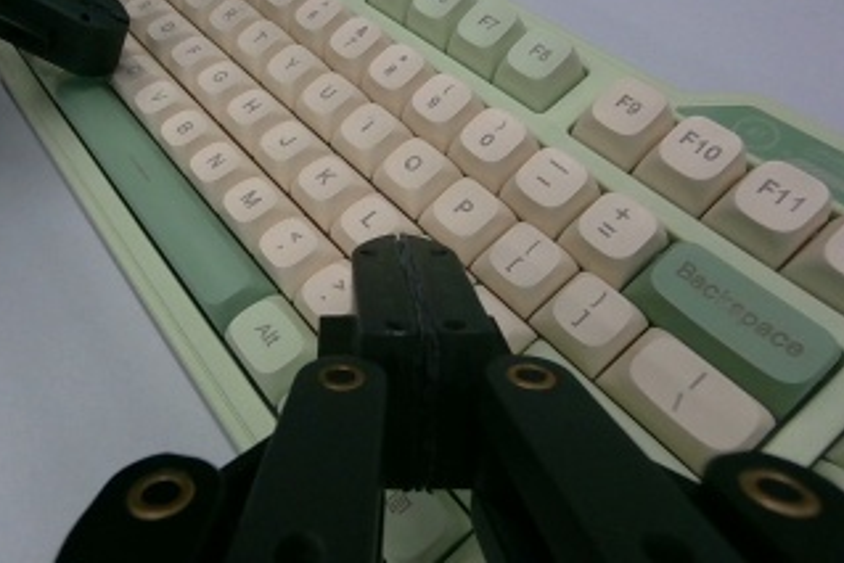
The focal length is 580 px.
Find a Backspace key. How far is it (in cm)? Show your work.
Location: (744, 313)
Edges: (706, 360), (761, 289)
Size in pixels = sqrt((761 - 706)**2 + (360 - 289)**2) = 90 px
True size ~ 1.8 cm
Depth = focal length * true size / size in pixels = 580 * 1.8 / 90 = 11.6 cm
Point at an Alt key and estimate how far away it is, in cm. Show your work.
Location: (268, 331)
Edges: (247, 368), (301, 321)
Size in pixels = sqrt((301 - 247)**2 + (368 - 321)**2) = 72 px
True size ~ 1.6 cm
Depth = focal length * true size / size in pixels = 580 * 1.6 / 72 = 12.9 cm
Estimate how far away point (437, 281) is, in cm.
8.8
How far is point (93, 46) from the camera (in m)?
0.173
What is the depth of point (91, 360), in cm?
17.1
